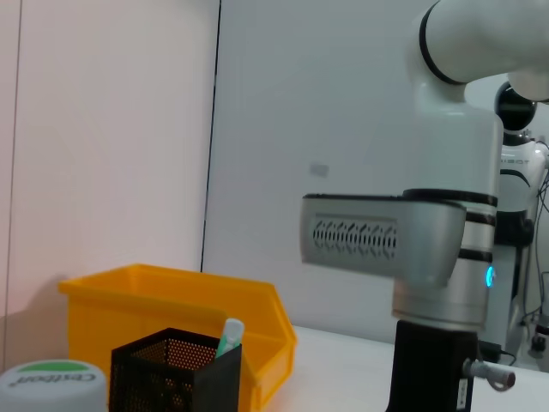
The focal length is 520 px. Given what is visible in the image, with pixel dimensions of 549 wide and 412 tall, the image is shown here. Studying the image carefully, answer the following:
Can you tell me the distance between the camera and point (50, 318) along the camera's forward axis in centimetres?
62.0

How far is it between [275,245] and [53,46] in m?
0.46

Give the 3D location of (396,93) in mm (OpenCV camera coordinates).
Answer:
(199, -179, 817)

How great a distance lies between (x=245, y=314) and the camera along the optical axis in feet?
1.97

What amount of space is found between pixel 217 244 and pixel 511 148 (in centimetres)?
173.6

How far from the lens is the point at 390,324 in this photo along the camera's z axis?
83.2cm

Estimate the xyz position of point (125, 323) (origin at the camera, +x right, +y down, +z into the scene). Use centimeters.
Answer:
(-13.8, 11.1, 50.7)

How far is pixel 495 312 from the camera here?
2450 millimetres

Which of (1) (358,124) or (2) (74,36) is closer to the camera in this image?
(2) (74,36)

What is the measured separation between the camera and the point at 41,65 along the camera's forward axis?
56.8 cm

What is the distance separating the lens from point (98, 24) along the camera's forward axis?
0.64 meters

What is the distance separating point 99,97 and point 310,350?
1.466 ft

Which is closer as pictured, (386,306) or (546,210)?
(386,306)

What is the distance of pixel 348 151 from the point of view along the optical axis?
84.4 cm

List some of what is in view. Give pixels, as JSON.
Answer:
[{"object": "yellow bin", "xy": [171, 296]}]

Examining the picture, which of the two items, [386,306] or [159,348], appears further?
[386,306]

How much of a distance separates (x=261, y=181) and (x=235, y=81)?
0.18m

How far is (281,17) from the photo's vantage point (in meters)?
0.87
